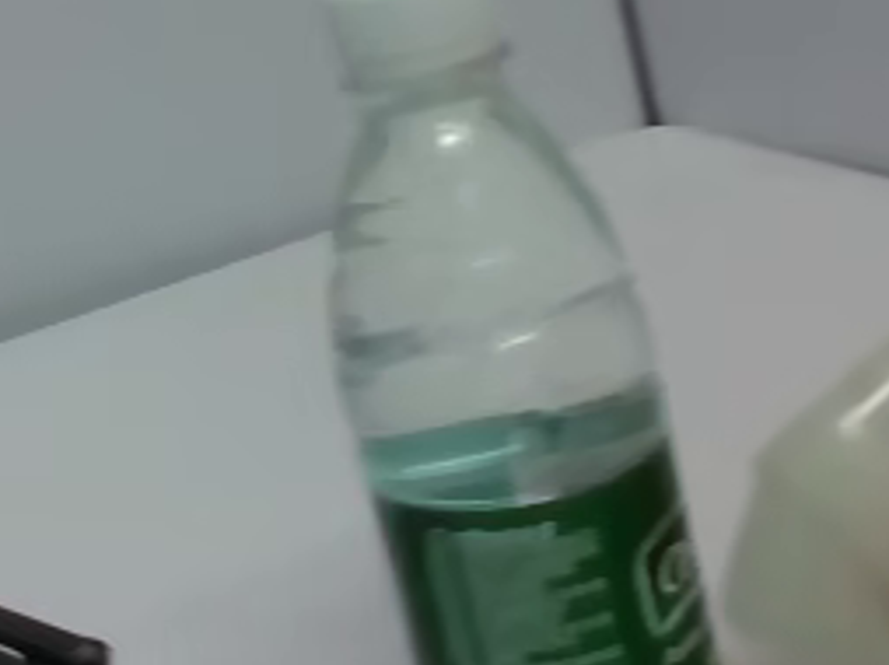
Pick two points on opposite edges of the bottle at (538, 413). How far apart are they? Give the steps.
Actual size ≈ 5.7 cm
Opposite edges: (361, 461), (658, 382)
Size in pixels = sqrt((658 - 361)^2 + (461 - 382)^2) = 307 px
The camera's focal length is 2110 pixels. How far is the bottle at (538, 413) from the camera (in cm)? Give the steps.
Depth = focal length * actual size / size in pixels = 2110 * 5.7 / 307 = 39.2 cm
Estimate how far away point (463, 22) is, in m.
0.383
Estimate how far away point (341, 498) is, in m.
0.610
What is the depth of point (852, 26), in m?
0.747
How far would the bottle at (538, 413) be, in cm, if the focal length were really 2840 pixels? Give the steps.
Depth = focal length * actual size / size in pixels = 2840 * 5.7 / 307 = 52.7 cm
